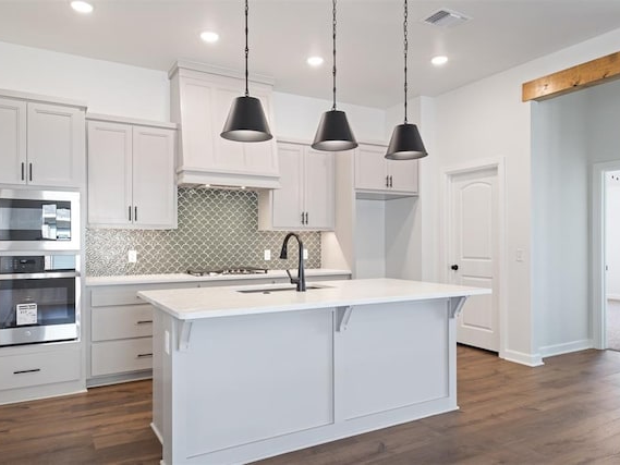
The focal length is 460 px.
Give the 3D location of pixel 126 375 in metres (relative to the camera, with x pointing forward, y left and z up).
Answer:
(4.16, 1.65, -1.29)

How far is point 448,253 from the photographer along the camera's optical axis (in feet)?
18.8

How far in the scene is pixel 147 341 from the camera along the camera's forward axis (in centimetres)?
422

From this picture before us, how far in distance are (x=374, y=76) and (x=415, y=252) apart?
217 centimetres

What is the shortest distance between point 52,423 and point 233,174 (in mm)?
2641

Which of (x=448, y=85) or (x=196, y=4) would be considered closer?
(x=196, y=4)

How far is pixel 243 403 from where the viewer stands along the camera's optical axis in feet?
8.71

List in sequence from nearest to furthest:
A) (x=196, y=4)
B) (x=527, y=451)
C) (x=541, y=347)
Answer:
(x=527, y=451), (x=196, y=4), (x=541, y=347)

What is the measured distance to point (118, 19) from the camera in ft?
12.2

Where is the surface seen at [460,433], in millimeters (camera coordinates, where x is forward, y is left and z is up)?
(3034, -973, -1306)

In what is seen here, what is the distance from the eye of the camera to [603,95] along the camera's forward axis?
17.7 ft

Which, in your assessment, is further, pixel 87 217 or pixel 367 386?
pixel 87 217

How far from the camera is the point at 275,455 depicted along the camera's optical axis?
8.88 ft

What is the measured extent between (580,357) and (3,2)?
6.22 m

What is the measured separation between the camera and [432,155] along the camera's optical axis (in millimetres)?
5896

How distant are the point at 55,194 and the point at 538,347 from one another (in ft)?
15.9

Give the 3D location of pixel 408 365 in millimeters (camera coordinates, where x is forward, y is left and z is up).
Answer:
(3268, -685, -930)

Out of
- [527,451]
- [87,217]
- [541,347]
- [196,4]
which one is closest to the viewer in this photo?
[527,451]

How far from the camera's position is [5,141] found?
3.61 metres

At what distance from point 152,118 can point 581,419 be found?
4591mm

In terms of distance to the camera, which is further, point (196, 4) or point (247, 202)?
point (247, 202)

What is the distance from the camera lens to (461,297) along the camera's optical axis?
3.38 metres

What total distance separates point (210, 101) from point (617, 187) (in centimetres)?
886
